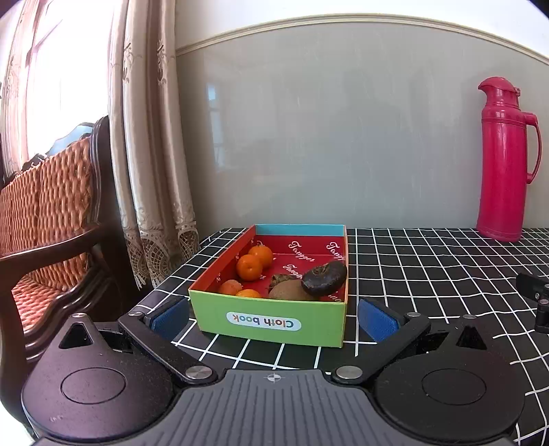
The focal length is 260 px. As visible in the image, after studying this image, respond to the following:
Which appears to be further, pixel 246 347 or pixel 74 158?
pixel 74 158

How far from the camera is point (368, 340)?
24.5 cm

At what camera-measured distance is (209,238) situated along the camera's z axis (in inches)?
26.77

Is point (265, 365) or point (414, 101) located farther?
point (414, 101)

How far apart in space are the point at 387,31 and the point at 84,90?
1.210m

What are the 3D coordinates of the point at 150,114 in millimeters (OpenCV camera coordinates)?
(-315, -309, 540)

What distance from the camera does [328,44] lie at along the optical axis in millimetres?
485

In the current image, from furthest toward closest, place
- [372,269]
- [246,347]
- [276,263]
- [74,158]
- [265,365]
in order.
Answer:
[74,158]
[276,263]
[372,269]
[246,347]
[265,365]

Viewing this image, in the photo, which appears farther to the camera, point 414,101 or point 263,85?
point 263,85

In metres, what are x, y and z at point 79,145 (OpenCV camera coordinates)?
(-0.627, -0.292, 0.606)

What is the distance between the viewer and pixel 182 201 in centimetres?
63.2

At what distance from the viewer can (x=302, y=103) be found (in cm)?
55.5

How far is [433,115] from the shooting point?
479mm

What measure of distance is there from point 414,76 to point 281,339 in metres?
0.624

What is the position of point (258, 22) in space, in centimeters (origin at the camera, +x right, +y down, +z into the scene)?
(-4.2, -56.4, 49.9)

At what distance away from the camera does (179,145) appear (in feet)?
1.952

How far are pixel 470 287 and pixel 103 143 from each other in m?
0.912

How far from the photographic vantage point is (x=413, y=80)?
0.462 metres

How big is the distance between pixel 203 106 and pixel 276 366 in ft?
2.126

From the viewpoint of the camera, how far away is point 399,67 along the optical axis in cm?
46.1

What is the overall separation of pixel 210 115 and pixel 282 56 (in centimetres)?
24.7

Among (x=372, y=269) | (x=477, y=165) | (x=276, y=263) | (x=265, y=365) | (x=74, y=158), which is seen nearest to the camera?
(x=265, y=365)

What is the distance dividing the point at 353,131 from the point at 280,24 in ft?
1.131
